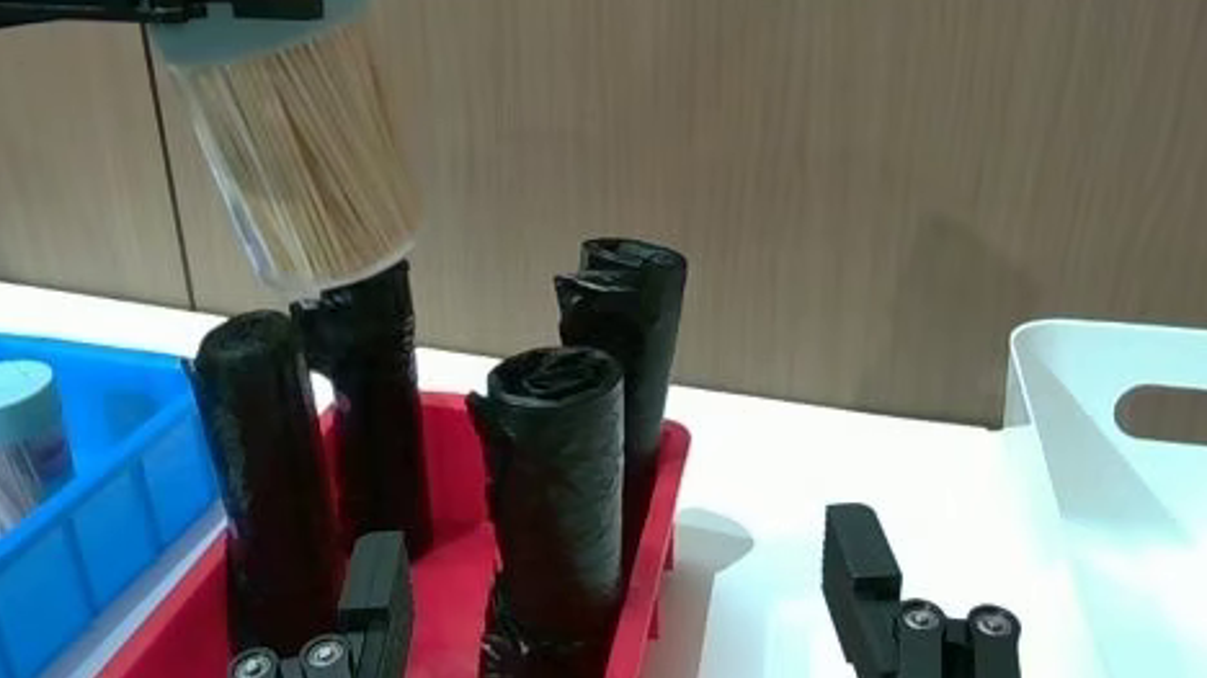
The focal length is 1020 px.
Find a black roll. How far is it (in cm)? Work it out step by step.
Pixel: (251, 382)
Opposite edges: (220, 491), (325, 475)
Apparent size = sqrt((325 - 220)^2 + (491 - 475)^2) = 106 px
Physical size: about 3.7 cm
Distance = focal length * physical size / apparent size = 1020 * 3.7 / 106 = 35.6 cm
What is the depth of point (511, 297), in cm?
68.1
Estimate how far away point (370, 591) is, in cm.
14.4
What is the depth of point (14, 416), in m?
0.481
